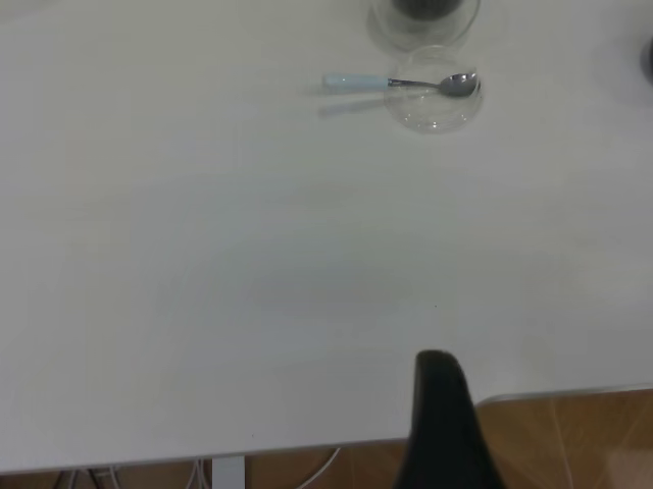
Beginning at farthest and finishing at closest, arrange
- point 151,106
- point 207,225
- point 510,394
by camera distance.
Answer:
point 151,106 > point 207,225 > point 510,394

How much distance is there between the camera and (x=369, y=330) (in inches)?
18.92

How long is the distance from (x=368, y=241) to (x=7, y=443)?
306 millimetres

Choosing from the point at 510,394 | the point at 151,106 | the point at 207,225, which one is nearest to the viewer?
the point at 510,394

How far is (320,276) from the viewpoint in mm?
500

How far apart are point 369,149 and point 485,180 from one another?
0.337ft

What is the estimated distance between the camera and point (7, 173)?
546mm

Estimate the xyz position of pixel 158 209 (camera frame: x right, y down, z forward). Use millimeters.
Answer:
(-147, -36, 528)

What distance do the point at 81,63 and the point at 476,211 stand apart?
0.393 metres

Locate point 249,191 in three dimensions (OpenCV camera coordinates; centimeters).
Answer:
(-7.2, -5.2, 53.5)

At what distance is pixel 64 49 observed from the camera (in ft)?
1.979

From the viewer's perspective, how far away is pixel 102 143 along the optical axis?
55.7 centimetres

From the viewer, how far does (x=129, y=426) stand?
0.455 m

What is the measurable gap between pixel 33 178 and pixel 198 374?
0.233m

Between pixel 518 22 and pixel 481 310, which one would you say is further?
pixel 518 22

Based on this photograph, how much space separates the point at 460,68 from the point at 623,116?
0.149 meters

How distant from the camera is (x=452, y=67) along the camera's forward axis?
0.581m

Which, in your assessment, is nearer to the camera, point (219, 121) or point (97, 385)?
point (97, 385)

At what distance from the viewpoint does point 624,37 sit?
23.32 inches

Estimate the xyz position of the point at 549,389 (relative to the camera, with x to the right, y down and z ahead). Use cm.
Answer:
(15.8, 10.1, 46.0)

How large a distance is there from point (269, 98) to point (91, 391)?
11.57 inches

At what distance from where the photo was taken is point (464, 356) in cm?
47.1

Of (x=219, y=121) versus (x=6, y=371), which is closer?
(x=6, y=371)
